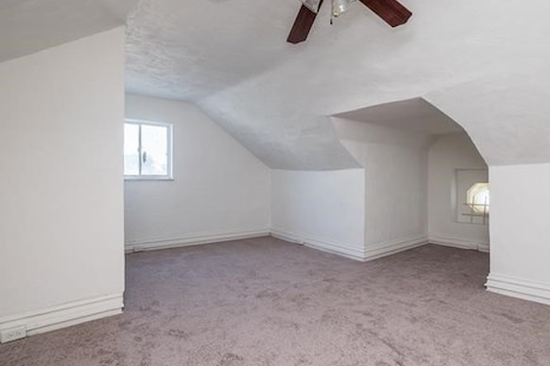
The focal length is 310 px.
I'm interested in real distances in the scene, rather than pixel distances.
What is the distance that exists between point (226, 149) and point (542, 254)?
4.46 metres

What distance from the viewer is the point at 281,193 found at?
5.51 metres

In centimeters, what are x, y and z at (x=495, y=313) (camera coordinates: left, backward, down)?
(-169, -223, 100)

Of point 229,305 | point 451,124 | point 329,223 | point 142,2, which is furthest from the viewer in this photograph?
point 329,223

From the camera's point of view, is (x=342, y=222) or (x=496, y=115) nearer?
(x=496, y=115)

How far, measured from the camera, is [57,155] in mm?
2289

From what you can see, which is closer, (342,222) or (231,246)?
(342,222)

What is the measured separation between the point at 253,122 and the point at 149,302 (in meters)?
2.65

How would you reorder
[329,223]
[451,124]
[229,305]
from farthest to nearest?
[329,223]
[451,124]
[229,305]

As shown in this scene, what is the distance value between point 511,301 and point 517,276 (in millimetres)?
256

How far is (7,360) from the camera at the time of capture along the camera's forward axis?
1920mm

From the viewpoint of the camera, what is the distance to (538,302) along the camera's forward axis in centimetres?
240

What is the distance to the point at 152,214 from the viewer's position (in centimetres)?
480

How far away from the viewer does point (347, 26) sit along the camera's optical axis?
2.22 meters

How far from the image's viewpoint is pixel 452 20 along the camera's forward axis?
6.15 ft

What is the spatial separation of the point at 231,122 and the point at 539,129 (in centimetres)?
377

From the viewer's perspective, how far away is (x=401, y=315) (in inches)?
89.2

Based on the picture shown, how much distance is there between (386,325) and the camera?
2.13 m

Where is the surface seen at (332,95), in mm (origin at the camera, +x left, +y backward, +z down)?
(-600, -3126, -898)

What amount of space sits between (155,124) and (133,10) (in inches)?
107

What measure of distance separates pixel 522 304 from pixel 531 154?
1250 millimetres

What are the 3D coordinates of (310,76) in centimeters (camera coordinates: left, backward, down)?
(-37, -300, -104)

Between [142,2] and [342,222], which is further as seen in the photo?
[342,222]
